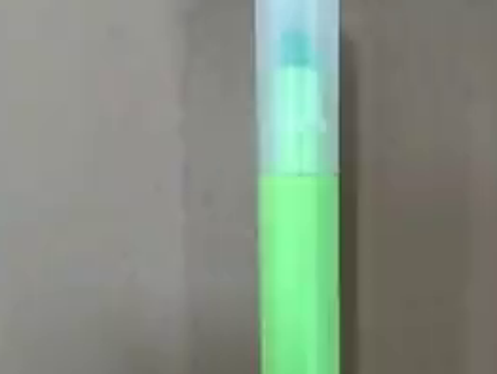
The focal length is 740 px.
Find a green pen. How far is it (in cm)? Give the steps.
Location: (300, 314)
Opposite edges: (258, 311), (340, 310)
Span in the image = √((340 − 258)² + (311 − 310)²) = 82 px
Physical span ≈ 1.5 cm
Depth = focal length × physical span ÷ span in the image = 740 × 1.5 ÷ 82 = 13.5 cm
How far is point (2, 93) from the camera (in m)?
0.147
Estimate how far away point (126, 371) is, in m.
0.157
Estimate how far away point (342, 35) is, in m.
0.145
